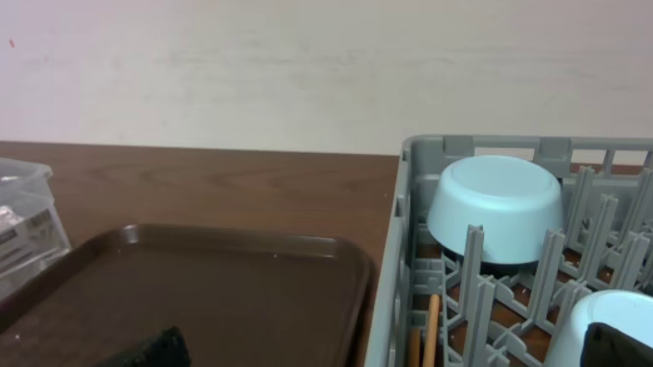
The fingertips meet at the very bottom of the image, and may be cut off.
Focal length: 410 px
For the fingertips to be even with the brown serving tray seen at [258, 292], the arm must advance 9.0 inches.
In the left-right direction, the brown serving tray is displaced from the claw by 4.2 inches left.
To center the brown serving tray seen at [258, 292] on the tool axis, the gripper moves 4.2 inches left and 5.8 inches down.
